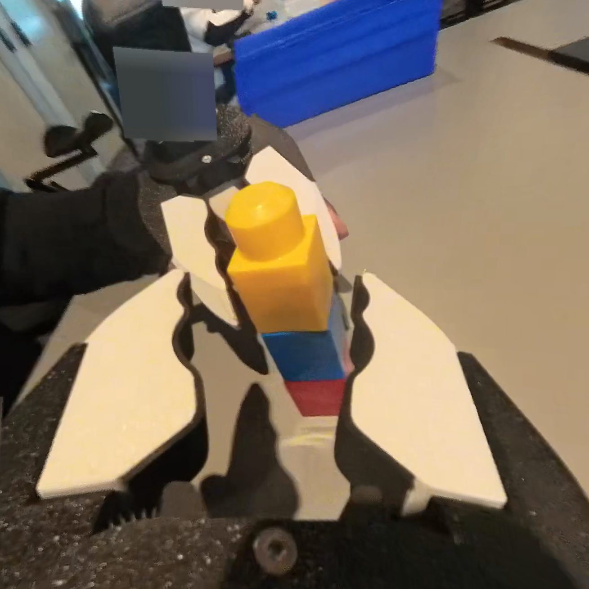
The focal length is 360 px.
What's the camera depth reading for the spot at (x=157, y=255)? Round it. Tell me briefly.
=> Approximately 14 inches.
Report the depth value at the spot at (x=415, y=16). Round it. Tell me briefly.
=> Looks like 19 inches.
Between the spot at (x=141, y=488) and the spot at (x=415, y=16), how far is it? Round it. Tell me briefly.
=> Estimated: 23 inches.
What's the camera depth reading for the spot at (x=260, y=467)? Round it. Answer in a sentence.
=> The depth is 8 inches.
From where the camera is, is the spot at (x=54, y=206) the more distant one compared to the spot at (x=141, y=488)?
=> yes
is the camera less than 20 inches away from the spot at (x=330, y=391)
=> yes
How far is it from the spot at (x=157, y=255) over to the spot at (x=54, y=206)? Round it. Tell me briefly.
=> Straight line: 5 inches.
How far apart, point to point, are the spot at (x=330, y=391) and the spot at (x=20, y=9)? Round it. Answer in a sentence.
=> That's roughly 162 inches.
